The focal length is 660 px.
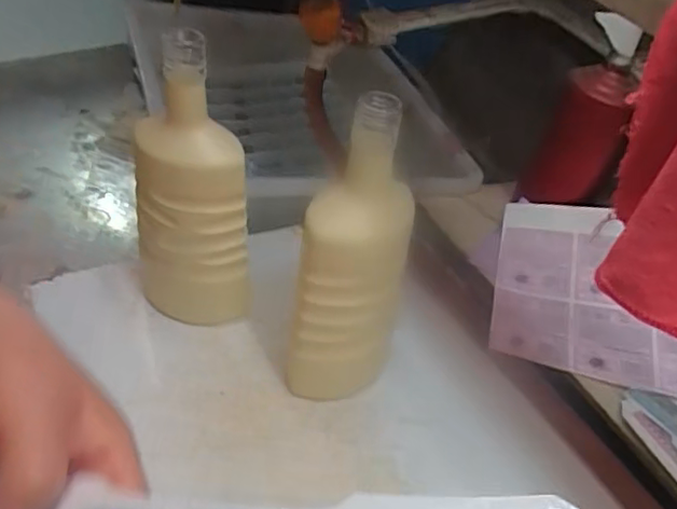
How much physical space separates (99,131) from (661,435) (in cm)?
84.8

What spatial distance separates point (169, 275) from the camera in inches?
22.26

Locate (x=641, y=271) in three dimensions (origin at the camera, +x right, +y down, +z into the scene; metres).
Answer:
(0.137, 0.008, 0.297)

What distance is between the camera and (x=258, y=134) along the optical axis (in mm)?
858

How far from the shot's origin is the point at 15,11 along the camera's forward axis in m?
1.226

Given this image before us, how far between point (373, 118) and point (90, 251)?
0.523 meters

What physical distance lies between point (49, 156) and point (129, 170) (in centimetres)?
11.8

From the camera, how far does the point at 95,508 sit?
9.80 inches

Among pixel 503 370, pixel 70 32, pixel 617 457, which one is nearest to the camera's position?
pixel 617 457

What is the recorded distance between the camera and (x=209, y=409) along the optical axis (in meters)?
0.530

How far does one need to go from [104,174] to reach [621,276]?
0.776 meters

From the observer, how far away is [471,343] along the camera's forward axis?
0.602 metres

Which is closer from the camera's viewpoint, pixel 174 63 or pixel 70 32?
pixel 174 63

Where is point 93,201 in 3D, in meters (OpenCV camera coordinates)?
(-0.328, -0.071, 0.882)

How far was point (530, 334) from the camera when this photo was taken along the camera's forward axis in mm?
612

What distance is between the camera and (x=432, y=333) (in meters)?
0.595

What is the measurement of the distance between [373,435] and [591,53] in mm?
485

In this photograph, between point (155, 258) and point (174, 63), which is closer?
point (174, 63)

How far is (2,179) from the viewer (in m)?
0.903

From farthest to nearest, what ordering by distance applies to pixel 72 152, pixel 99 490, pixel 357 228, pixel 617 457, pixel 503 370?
pixel 72 152
pixel 503 370
pixel 617 457
pixel 357 228
pixel 99 490

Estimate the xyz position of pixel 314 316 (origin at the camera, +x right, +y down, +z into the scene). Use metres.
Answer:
(-0.018, 0.047, 0.495)

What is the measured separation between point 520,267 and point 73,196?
58.9 cm
